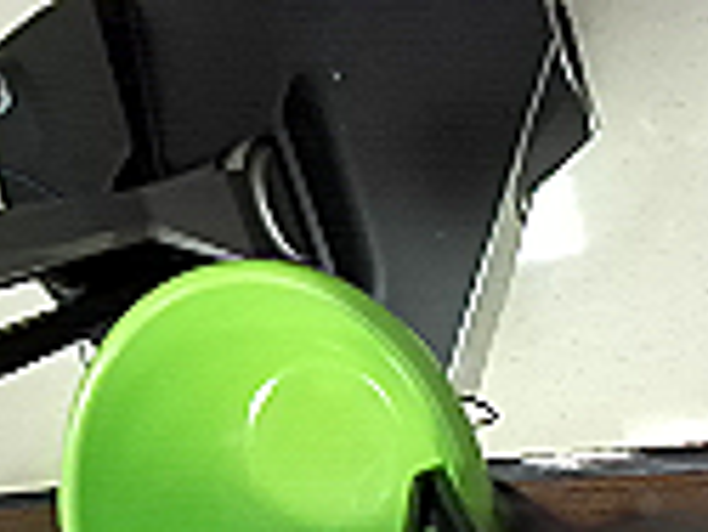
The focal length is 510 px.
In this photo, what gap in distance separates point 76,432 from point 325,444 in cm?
7.6

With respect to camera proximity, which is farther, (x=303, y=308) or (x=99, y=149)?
(x=99, y=149)

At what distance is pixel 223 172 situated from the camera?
0.382m

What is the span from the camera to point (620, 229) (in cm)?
67.1

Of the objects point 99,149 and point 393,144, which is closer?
point 393,144

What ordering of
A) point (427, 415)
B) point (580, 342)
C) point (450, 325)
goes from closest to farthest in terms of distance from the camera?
point (427, 415), point (450, 325), point (580, 342)

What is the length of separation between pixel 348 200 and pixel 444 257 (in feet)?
0.320

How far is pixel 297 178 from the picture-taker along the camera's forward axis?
0.422 m

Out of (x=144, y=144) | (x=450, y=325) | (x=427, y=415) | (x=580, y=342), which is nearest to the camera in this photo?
(x=427, y=415)

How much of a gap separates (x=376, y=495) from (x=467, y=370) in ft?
1.035

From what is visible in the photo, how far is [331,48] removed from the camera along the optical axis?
0.445 metres

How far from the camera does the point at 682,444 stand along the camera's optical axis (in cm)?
69.8

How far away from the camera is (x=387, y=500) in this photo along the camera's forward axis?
16.2 cm

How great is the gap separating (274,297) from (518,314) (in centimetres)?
64.5

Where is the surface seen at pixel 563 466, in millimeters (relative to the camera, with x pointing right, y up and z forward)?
(319, -307, 763)

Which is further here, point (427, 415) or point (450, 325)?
point (450, 325)

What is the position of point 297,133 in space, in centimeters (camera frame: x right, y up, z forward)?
(-4.7, 11.3, 43.5)

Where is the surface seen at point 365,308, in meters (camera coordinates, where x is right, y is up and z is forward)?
(0.004, -0.013, 0.152)

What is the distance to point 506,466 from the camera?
0.797 meters

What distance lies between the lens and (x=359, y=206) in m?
0.444

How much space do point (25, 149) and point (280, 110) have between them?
383 mm

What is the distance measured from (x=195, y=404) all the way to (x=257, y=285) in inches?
2.07

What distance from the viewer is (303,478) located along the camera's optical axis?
6.82 inches
